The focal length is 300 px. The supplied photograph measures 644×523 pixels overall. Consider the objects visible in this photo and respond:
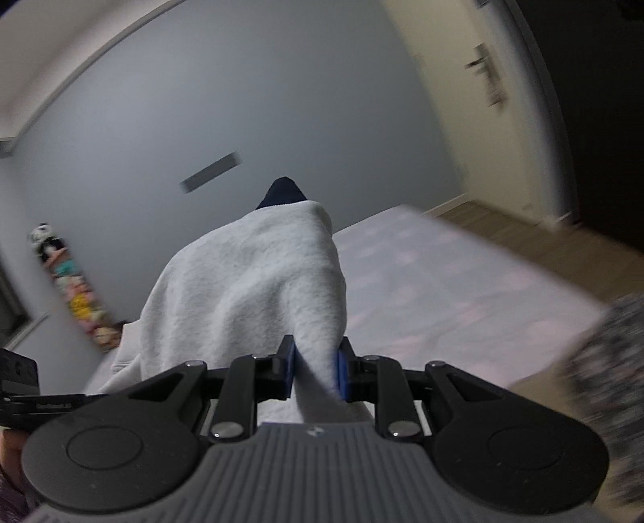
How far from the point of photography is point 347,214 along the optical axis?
223.0cm

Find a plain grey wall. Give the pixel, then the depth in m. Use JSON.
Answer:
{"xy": [241, 100], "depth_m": 1.840}

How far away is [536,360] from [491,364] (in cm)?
8.2

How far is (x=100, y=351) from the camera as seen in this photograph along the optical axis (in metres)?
2.024

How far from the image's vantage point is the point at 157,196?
1.954 metres

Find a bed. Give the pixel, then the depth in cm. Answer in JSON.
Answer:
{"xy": [462, 290], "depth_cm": 63.0}

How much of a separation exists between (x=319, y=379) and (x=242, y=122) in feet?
7.037

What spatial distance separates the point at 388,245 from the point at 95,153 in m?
2.232

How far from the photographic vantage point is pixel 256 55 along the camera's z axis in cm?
173.5

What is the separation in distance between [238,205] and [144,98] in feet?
3.736

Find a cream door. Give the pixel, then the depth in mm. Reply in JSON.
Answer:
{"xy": [475, 93], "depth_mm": 1423}

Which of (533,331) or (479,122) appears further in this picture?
(479,122)

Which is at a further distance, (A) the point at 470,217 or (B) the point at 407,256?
(A) the point at 470,217

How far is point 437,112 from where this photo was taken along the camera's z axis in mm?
2010

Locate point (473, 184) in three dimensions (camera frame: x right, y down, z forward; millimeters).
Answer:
(1210, -643, 2057)

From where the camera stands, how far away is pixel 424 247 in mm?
887

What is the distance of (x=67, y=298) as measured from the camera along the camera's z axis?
5.941ft

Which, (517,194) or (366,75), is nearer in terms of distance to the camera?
(517,194)

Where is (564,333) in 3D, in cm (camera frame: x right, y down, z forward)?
(43.2, 11.5, 38.5)

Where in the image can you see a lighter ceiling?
(58,45)

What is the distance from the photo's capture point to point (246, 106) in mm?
1862
